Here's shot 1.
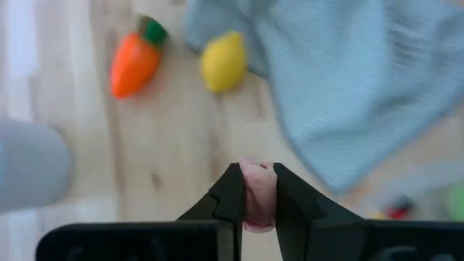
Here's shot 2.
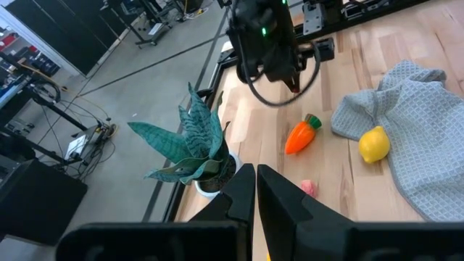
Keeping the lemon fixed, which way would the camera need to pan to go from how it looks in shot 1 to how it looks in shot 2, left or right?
left
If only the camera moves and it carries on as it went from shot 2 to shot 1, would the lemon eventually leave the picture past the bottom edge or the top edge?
the top edge
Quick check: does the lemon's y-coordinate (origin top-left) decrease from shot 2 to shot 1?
yes
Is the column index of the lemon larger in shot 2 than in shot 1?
yes
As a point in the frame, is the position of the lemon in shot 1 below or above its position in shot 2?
above
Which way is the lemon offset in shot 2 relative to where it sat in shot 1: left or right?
right
